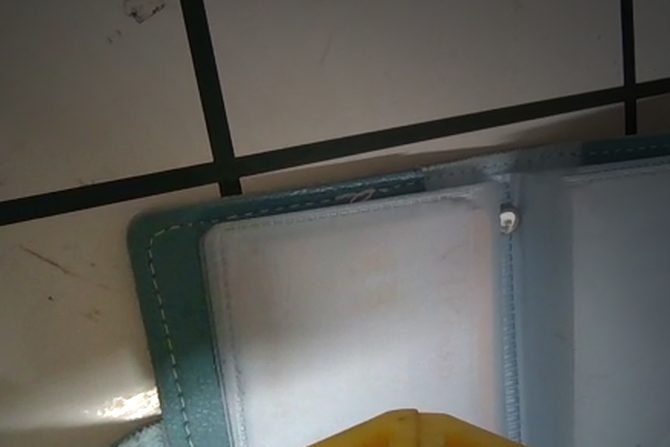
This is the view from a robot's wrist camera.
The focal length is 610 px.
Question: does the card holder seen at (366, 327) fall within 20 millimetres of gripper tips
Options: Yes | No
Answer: No

